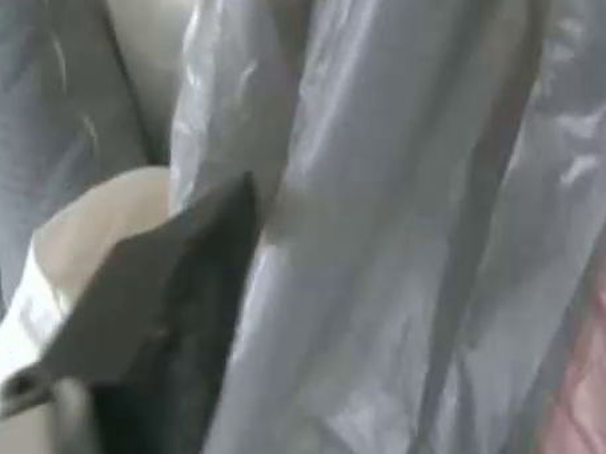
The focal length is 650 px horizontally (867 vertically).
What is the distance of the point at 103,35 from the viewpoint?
2.396 feet

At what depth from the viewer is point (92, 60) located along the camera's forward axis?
27.68 inches

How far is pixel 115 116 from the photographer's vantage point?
705 millimetres

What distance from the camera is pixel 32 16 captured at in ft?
2.180

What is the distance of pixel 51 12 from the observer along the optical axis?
67.4 cm

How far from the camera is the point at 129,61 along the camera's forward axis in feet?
2.457

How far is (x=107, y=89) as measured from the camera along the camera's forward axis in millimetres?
707
